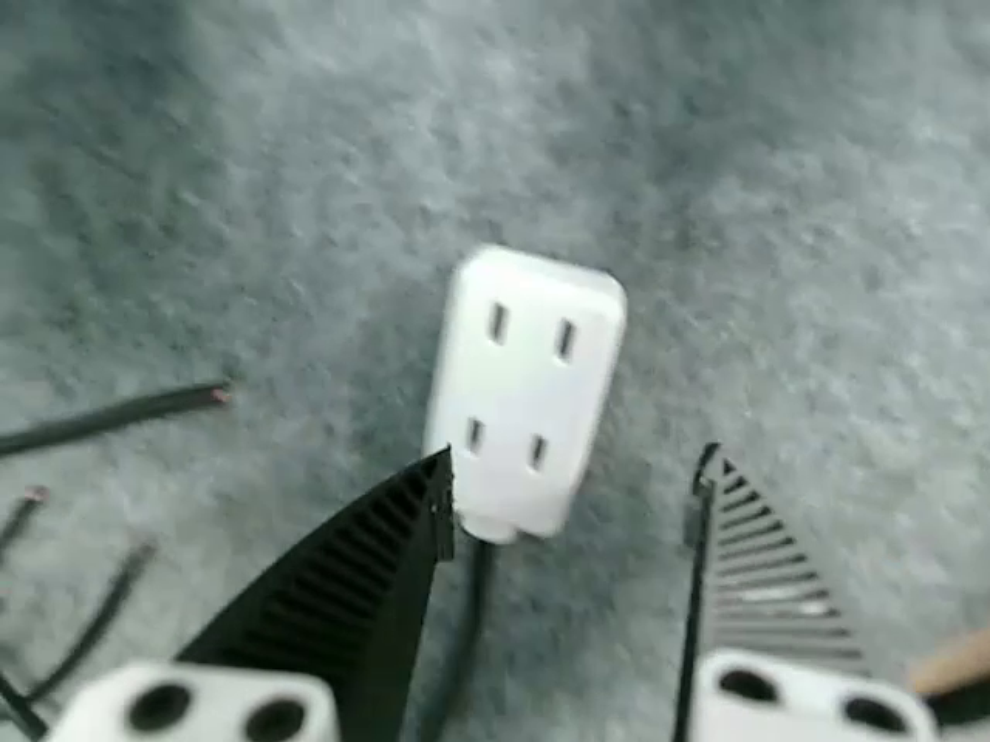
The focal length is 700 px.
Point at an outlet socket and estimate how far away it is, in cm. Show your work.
Pixel: (526, 387)
Edges: (434, 379), (598, 420)
Apparent span = √((598 - 434)² + (420 - 379)²) = 169 px
Real span ≈ 3.1 cm
Distance from the camera = focal length × real span / apparent span = 700 × 3.1 / 169 = 12.8 cm
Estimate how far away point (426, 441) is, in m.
0.149
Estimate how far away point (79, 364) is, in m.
0.157
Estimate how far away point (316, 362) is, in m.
0.147
